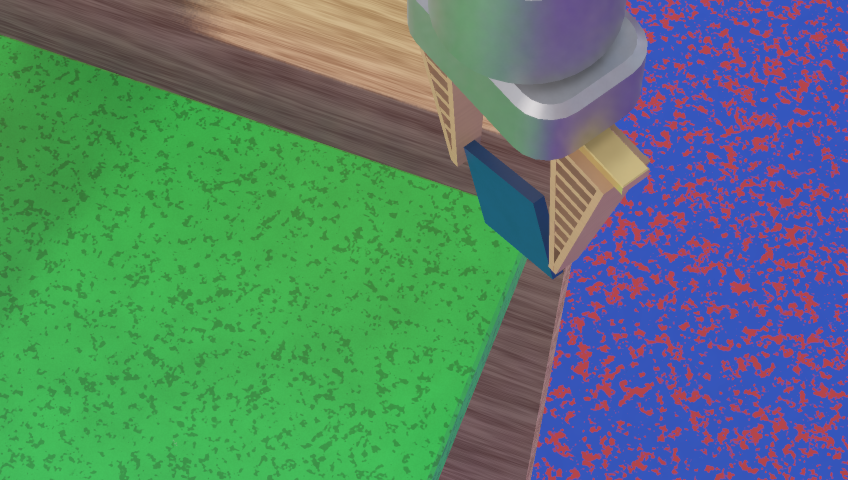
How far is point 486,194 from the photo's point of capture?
0.955 m

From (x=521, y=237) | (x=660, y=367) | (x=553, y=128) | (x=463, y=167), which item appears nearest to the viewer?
(x=553, y=128)

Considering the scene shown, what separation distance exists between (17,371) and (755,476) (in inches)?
31.59

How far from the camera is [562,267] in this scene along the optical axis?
3.037 ft

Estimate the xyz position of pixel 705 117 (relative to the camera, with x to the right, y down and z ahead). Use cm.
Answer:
(23.8, -10.3, 185.3)

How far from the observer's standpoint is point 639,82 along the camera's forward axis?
81.0 centimetres

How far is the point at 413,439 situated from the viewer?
1.030 meters

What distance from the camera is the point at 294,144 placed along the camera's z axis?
3.630 ft

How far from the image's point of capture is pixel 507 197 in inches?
36.80

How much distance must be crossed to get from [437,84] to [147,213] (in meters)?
0.228

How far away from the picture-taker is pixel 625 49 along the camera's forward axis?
795mm

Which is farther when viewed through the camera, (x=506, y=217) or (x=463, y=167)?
(x=463, y=167)

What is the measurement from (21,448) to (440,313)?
209mm

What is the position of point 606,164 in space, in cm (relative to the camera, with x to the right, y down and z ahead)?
(6.8, -2.8, 81.7)

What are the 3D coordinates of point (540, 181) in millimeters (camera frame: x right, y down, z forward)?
(61, -31, 1158)

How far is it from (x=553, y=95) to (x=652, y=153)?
1057mm

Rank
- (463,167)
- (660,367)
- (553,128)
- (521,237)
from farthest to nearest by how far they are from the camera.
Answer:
(660,367)
(463,167)
(521,237)
(553,128)

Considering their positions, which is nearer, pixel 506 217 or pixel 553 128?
pixel 553 128

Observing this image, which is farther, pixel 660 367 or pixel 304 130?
pixel 660 367

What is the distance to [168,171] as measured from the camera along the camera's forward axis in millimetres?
1097

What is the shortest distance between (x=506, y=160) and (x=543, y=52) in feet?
1.268

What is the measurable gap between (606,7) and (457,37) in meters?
0.055

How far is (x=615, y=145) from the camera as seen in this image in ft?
2.691
